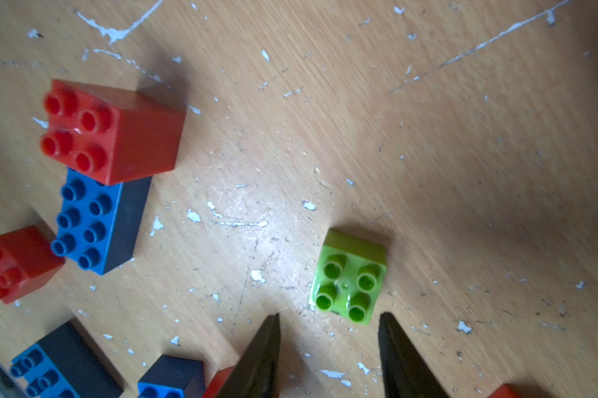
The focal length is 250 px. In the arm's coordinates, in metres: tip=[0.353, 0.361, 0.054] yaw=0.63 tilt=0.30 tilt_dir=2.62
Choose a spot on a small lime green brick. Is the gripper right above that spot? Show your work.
Small lime green brick: pixel (347, 277)
Going straight down, the gripper lands at: (330, 292)
Error right in the image ≈ 0.008 m
Error up in the image ≈ 0.006 m
Image right, in the arm's axes = (cos(yaw), sin(yaw)) = (cos(0.63), sin(0.63)) = (0.808, 0.589)
Image up, in the arm's axes = (-sin(yaw), cos(yaw)) = (-0.589, 0.808)
Move = error right × image right + error up × image up = 0.008 × (0.808, 0.589) + 0.006 × (-0.589, 0.808) = (0.003, 0.010) m
Goal = tip + move = (0.353, 0.361) + (0.003, 0.010) = (0.356, 0.371) m
Distance to move = √(0.003² + 0.010²) = 0.010 m
Lined up (within 0.02 m)? 0.010 < 0.02, so yes
